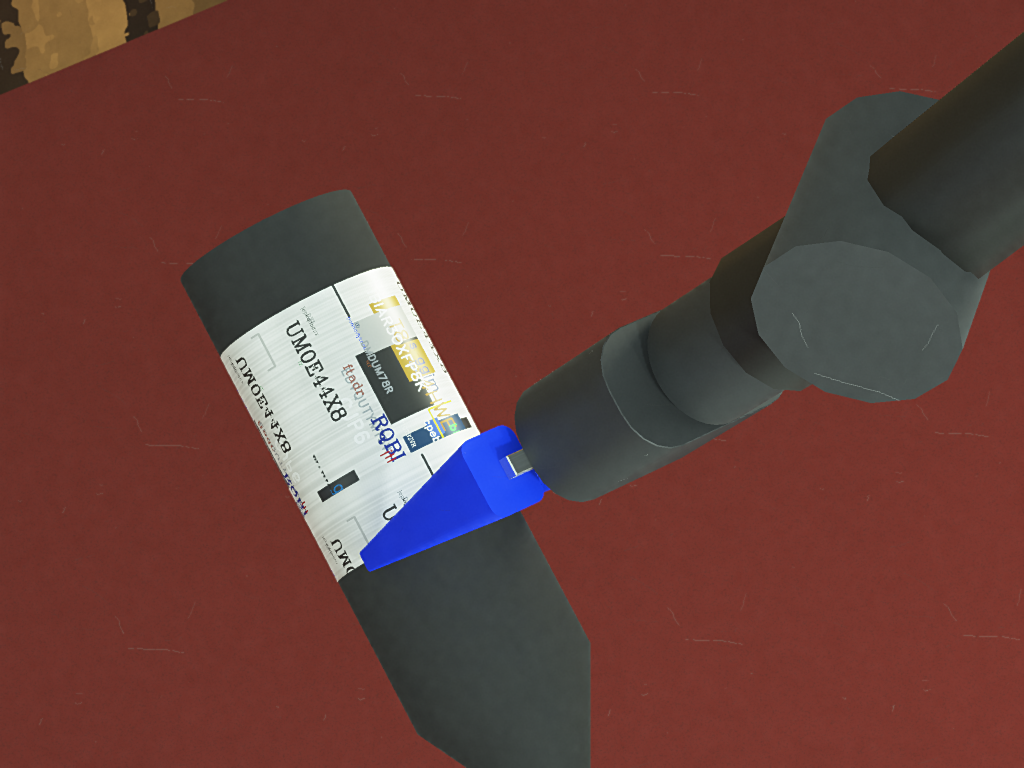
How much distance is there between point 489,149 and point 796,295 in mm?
2047

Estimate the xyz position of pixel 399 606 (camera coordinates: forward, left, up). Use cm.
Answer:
(145.8, 5.0, -9.8)

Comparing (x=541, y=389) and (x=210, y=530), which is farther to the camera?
(x=210, y=530)

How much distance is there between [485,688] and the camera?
57.01 inches

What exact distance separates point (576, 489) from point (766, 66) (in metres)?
2.04

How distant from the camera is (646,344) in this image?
1.34 meters

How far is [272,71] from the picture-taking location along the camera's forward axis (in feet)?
10.99

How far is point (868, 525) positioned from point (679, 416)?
160.7 centimetres

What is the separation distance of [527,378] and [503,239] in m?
0.19

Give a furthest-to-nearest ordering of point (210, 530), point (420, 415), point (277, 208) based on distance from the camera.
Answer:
point (277, 208) > point (210, 530) > point (420, 415)

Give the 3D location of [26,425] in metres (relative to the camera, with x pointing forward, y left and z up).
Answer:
(3.009, 0.441, -0.038)

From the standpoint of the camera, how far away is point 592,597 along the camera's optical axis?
9.386ft

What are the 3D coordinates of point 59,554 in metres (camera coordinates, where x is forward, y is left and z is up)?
(2.900, 0.396, -0.149)

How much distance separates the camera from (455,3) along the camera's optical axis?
11.234ft

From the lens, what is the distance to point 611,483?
135.2 centimetres

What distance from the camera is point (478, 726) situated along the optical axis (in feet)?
4.77

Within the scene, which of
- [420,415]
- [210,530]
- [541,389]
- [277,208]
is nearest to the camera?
[541,389]

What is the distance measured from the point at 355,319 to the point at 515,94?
1875mm

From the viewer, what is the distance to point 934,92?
3320 mm

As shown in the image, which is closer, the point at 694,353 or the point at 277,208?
the point at 694,353

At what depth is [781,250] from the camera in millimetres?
1224

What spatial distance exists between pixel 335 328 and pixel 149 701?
137.1 centimetres
